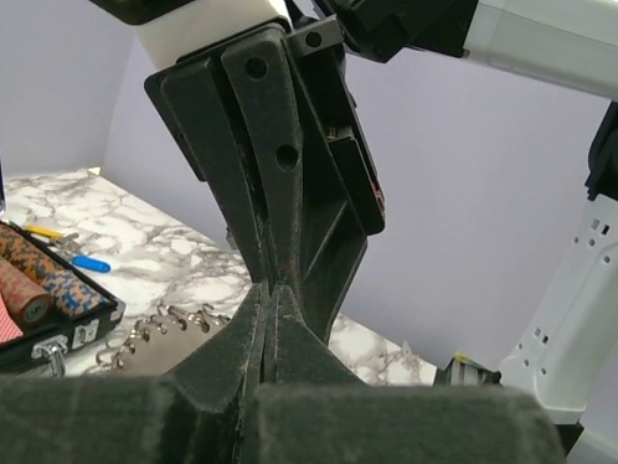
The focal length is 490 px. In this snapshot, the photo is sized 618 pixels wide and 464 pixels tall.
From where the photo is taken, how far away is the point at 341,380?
0.080 meters

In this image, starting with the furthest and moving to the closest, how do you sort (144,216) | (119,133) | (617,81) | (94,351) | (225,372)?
(119,133), (144,216), (94,351), (617,81), (225,372)

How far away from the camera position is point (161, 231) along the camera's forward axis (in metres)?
0.789

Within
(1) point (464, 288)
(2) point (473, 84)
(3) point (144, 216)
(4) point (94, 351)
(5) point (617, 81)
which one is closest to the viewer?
(5) point (617, 81)

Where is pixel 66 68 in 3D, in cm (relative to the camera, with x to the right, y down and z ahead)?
(-39.0, -26.2, 76.4)

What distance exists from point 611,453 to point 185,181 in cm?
80.2

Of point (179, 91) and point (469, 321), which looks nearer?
point (179, 91)

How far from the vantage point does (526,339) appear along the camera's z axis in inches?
17.36

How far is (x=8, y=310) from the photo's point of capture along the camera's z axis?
1.468 feet

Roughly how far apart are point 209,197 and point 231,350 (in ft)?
2.641

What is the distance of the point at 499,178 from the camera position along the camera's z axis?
711 millimetres

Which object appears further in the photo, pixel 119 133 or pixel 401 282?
pixel 119 133

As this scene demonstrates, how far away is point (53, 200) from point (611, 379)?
88.2cm

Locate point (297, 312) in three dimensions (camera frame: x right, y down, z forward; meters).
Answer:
(-0.003, 0.020, 0.120)

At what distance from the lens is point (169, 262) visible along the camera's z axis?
2.331 ft

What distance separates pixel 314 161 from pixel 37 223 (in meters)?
0.598

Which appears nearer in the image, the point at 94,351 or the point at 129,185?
the point at 94,351

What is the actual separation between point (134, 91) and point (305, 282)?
0.821 metres

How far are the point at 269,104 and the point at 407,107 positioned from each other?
1.972ft

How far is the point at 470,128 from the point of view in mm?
710

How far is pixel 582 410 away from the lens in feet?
1.409

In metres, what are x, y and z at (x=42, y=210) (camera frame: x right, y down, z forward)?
(-0.393, -0.032, 0.700)

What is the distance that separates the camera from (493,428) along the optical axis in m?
0.032
